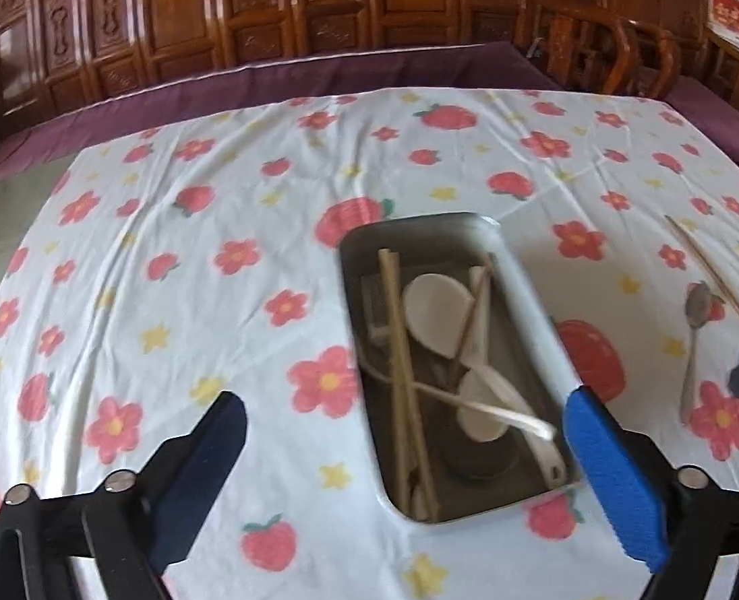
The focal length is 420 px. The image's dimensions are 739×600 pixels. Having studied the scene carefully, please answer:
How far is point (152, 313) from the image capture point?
0.327 m

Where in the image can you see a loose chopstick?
(723,285)

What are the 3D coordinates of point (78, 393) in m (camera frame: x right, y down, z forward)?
(-0.244, 0.080, 0.277)

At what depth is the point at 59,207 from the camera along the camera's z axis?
449 mm

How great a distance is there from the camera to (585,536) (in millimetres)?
198

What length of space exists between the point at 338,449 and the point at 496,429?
99 millimetres

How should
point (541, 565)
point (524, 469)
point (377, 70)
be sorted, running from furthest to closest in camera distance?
point (377, 70), point (524, 469), point (541, 565)

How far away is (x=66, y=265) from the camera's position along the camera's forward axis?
37.5 centimetres

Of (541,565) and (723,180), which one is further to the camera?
(723,180)

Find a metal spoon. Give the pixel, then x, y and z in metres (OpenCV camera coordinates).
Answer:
[691, 346], at (0.270, 0.044, 0.272)

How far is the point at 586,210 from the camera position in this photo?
38.4cm

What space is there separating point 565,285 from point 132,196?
48.9 centimetres

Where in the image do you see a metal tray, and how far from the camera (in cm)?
[533,306], 25.3 cm

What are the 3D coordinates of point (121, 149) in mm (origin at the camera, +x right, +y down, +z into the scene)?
(-390, -224, 528)

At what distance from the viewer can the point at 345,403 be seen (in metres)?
0.271

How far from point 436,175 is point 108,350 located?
14.44 inches

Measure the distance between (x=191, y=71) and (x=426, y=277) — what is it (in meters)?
1.160

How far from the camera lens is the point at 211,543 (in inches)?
8.32

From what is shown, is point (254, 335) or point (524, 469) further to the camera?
point (254, 335)

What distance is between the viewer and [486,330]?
28.9 centimetres
